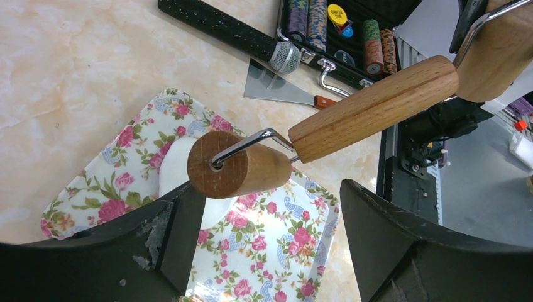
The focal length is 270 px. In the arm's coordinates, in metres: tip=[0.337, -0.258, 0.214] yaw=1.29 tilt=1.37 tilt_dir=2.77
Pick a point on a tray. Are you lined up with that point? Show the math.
Tray: at (261, 254)
Spot straight below the gripper: (203, 241)
Offset right in the picture ≈ 0.073 m
Offset up in the picture ≈ -0.010 m
Picture right, in the arm's axes = (cos(yaw), sin(yaw)) = (cos(1.29), sin(1.29)) = (0.277, 0.961)
Picture up, in the arm's axes = (-sin(yaw), cos(yaw)) = (-0.961, 0.277)
Move = offset right × picture right + offset up × picture up = 0.073 × (0.277, 0.961) + (-0.010) × (-0.961, 0.277) = (0.030, 0.067) m
Target = tip + move = (0.337, -0.258) + (0.030, 0.067) = (0.367, -0.191) m
Distance to move = √(0.030² + 0.067²) = 0.073 m
Lined up (within 0.02 m)? 0.073 ≥ 0.02, so no
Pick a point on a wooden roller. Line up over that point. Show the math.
Wooden roller: at (498, 56)
Spot straight below the gripper: (203, 241)
Offset right in the picture ≈ 0.077 m
Offset up in the picture ≈ 0.045 m
Picture right, in the arm's axes = (cos(yaw), sin(yaw)) = (cos(1.29), sin(1.29)) = (0.277, 0.961)
Picture up, in the arm's axes = (-sin(yaw), cos(yaw)) = (-0.961, 0.277)
Move = offset right × picture right + offset up × picture up = 0.077 × (0.277, 0.961) + 0.045 × (-0.961, 0.277) = (-0.022, 0.086) m
Target = tip + move = (0.337, -0.258) + (-0.022, 0.086) = (0.315, -0.172) m
Distance to move = √((-0.022)² + 0.086²) = 0.089 m
Lined up already (within 0.02 m)? 0.089 ≥ 0.02, so no
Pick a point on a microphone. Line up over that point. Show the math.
Microphone: at (193, 12)
Spot straight below the gripper: (203, 241)
Offset right in the picture ≈ -0.061 m
Offset up in the picture ≈ 0.320 m
Picture right, in the arm's axes = (cos(yaw), sin(yaw)) = (cos(1.29), sin(1.29)) = (0.277, 0.961)
Picture up, in the arm's axes = (-sin(yaw), cos(yaw)) = (-0.961, 0.277)
Move = offset right × picture right + offset up × picture up = -0.061 × (0.277, 0.961) + 0.320 × (-0.961, 0.277) = (-0.324, 0.030) m
Target = tip + move = (0.337, -0.258) + (-0.324, 0.030) = (0.013, -0.228) m
Distance to move = √((-0.324)² + 0.030²) = 0.325 m
Lined up already (within 0.02 m)? 0.325 ≥ 0.02, so no
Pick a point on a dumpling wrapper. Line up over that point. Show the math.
Dumpling wrapper: at (173, 175)
Spot straight below the gripper: (203, 241)
Offset right in the picture ≈ -0.045 m
Offset up in the picture ≈ 0.067 m
Picture right, in the arm's axes = (cos(yaw), sin(yaw)) = (cos(1.29), sin(1.29)) = (0.277, 0.961)
Picture up, in the arm's axes = (-sin(yaw), cos(yaw)) = (-0.961, 0.277)
Move = offset right × picture right + offset up × picture up = -0.045 × (0.277, 0.961) + 0.067 × (-0.961, 0.277) = (-0.077, -0.025) m
Target = tip + move = (0.337, -0.258) + (-0.077, -0.025) = (0.260, -0.283) m
Distance to move = √((-0.077)² + (-0.025)²) = 0.081 m
Lined up already (within 0.02 m)? 0.081 ≥ 0.02, so no
